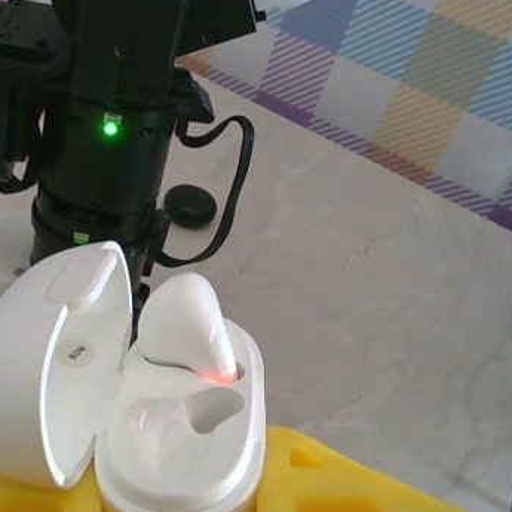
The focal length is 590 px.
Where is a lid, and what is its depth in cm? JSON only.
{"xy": [39, 376], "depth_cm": 6.2}
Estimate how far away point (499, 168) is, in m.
0.710
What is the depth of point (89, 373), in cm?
8.7
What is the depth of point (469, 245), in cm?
61.1
